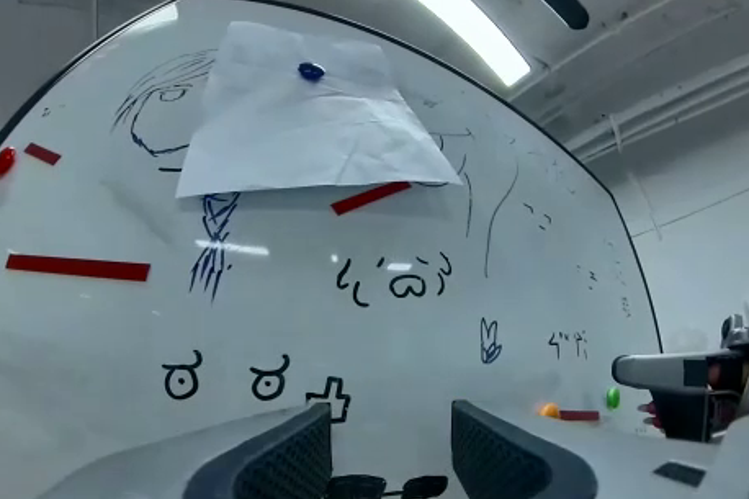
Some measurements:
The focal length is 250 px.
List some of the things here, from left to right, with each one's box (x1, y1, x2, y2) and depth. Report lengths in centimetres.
white paper sheet: [177, 21, 461, 198], 18.3 cm
red tape strip: [332, 182, 410, 216], 18.0 cm

